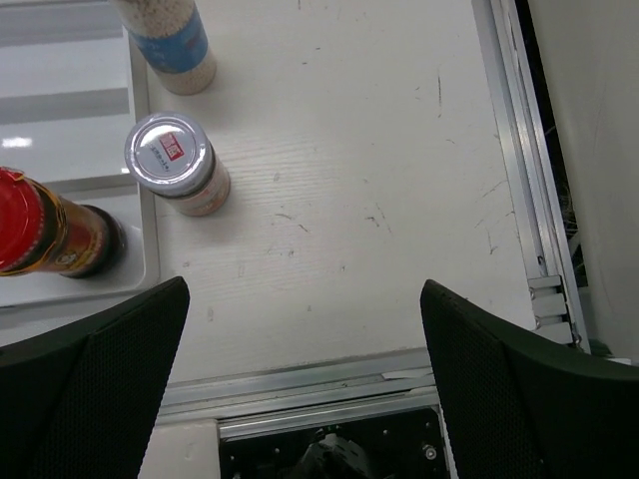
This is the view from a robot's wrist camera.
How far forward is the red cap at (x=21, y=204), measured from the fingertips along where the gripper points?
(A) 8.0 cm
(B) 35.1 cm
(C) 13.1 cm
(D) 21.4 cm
(A)
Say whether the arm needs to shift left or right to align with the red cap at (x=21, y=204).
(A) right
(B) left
(B)
